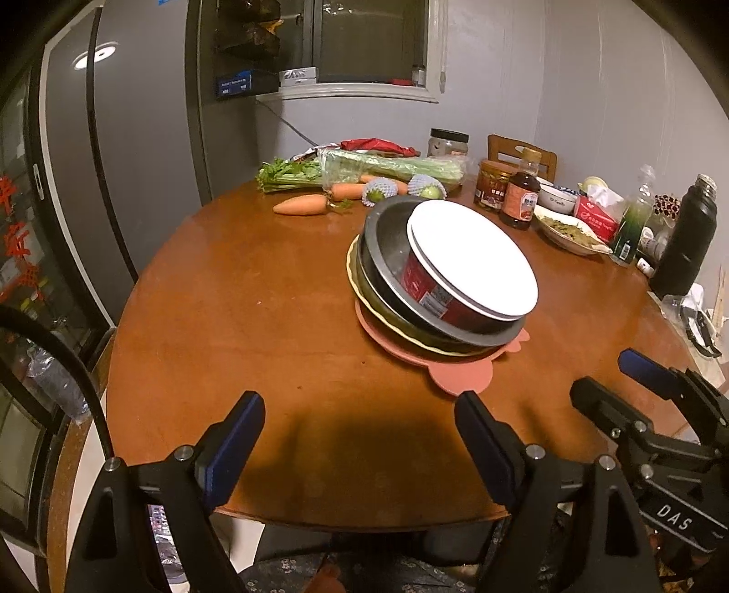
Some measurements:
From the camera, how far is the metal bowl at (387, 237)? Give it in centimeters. 20.8
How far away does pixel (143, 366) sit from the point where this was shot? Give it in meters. 0.193
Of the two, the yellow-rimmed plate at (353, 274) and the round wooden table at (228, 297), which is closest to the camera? yellow-rimmed plate
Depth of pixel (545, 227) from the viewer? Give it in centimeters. 41.1
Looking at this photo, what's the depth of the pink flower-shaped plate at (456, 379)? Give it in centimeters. 17.2
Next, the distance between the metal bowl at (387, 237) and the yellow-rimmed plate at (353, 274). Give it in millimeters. 39
